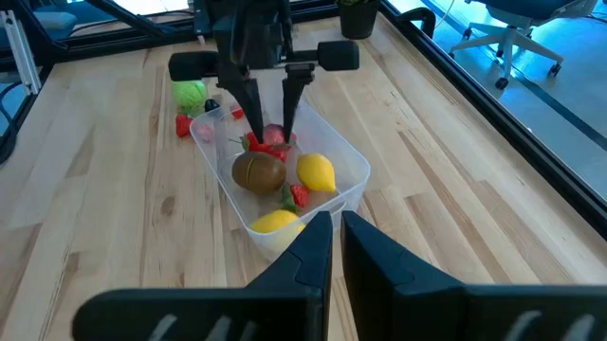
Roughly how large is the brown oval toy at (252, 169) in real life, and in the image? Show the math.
True span: about 6.2 cm
Edges: (234, 161), (282, 183)
Span in the image = sqrt((282 - 234)^2 + (183 - 161)^2) = 53 px
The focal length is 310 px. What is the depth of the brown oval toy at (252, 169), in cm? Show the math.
Depth = focal length * true span / span in the image = 310 * 6.2 / 53 = 36.3 cm
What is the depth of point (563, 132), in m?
1.607
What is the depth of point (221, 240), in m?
0.360
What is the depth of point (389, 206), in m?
0.380
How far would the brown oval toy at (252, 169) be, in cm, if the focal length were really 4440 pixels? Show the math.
Depth = focal length * true span / span in the image = 4440 * 6.2 / 53 = 519.4 cm
